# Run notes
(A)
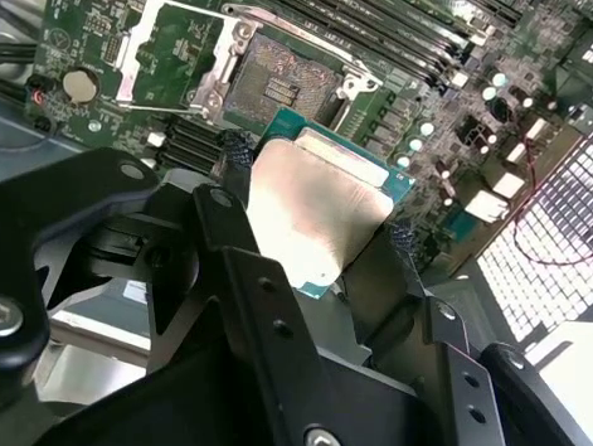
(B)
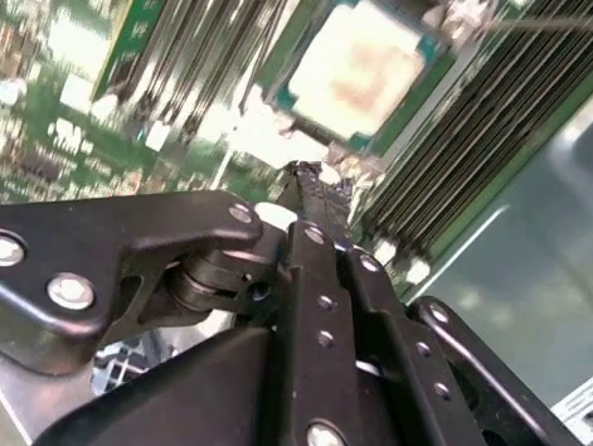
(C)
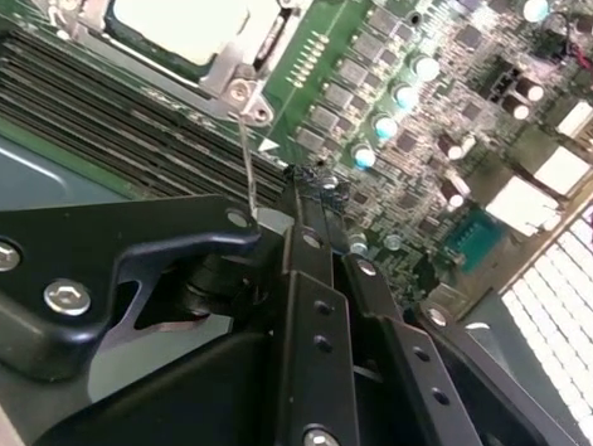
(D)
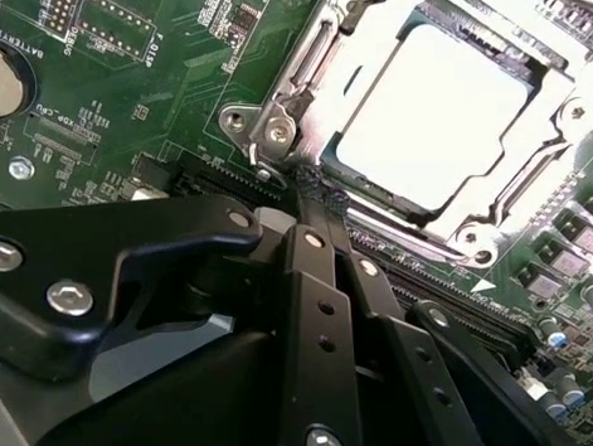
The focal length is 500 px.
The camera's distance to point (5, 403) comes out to 0.061 meters.
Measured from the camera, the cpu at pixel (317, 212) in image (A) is 0.147 meters away.
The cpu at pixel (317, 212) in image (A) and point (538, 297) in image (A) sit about 0.189 meters from each other.
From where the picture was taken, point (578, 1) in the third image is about 0.188 meters away.
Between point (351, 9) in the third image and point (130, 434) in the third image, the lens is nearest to point (130, 434) in the third image.
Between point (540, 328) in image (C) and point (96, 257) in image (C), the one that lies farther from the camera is point (540, 328) in image (C).
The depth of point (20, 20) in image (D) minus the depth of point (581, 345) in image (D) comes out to -0.057 meters.
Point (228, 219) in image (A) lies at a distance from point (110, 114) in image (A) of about 0.246 meters.
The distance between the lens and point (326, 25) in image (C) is 0.189 meters.
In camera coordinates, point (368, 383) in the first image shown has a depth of 0.086 meters.
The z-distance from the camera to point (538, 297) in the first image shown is 0.280 meters.
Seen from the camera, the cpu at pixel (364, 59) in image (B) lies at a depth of 0.198 meters.
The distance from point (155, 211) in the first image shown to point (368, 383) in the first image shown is 0.055 meters.
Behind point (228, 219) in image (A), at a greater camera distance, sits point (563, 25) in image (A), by 0.190 meters.
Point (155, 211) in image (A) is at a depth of 0.105 meters.
